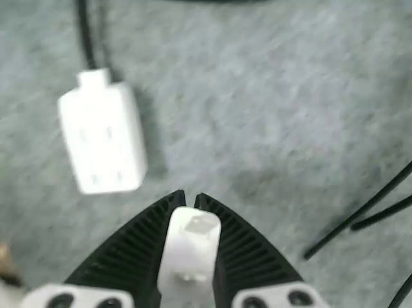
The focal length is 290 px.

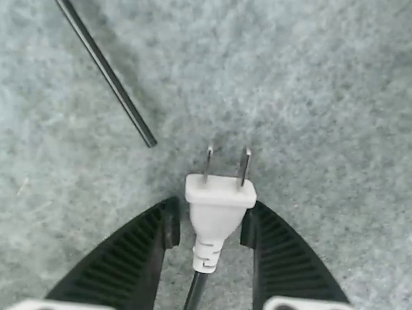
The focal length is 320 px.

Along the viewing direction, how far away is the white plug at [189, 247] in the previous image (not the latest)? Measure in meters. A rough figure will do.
0.09
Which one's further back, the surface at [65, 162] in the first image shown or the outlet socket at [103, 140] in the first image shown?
surface at [65, 162] in the first image shown
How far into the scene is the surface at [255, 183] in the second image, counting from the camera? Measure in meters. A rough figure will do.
0.13
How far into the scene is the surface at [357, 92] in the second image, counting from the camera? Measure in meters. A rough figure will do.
0.12
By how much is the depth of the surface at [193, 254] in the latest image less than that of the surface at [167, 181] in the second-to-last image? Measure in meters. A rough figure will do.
0.04
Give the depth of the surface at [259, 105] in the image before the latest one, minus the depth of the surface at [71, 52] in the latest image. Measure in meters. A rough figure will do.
0.04
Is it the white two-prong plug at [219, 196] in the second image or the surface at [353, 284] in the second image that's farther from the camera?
surface at [353, 284] in the second image
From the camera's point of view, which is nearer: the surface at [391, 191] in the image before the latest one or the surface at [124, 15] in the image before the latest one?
surface at [124, 15] in the image before the latest one
